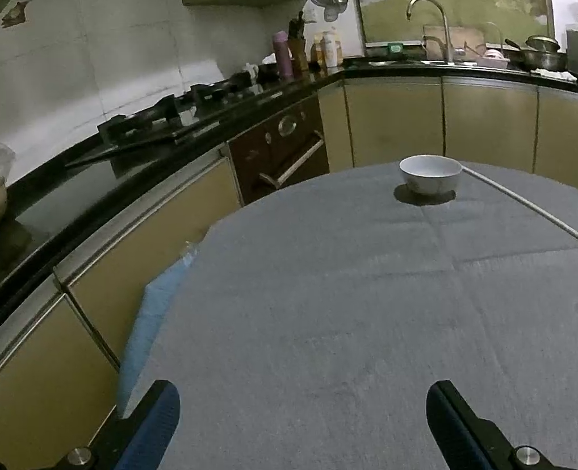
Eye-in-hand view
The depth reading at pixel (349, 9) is sixty-seven inches.
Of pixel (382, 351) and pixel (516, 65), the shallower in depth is pixel (382, 351).
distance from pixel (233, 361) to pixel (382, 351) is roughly six inches
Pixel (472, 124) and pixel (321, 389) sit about fifty-five inches from each other.
